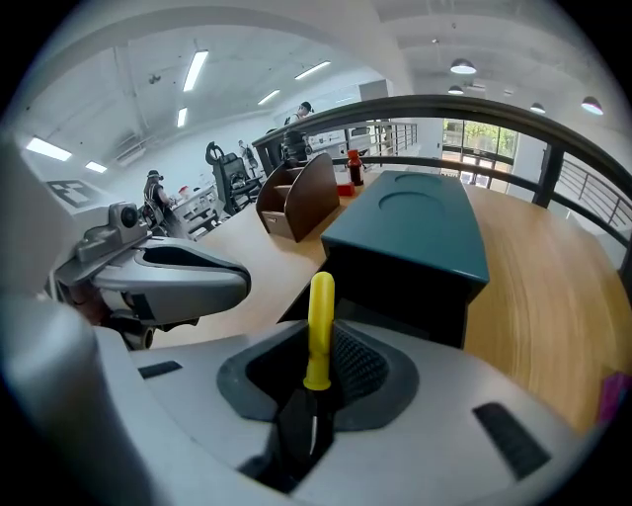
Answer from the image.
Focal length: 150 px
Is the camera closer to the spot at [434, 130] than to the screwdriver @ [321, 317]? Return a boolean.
False
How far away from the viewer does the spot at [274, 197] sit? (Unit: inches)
Somewhere near 11.9 in.
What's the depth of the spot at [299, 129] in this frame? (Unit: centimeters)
Roughly 66.0 cm.
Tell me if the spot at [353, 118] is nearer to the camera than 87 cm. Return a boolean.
True
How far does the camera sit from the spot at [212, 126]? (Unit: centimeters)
It's 376.3 cm away.
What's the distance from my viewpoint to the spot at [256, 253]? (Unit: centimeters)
Its depth is about 28.0 cm.
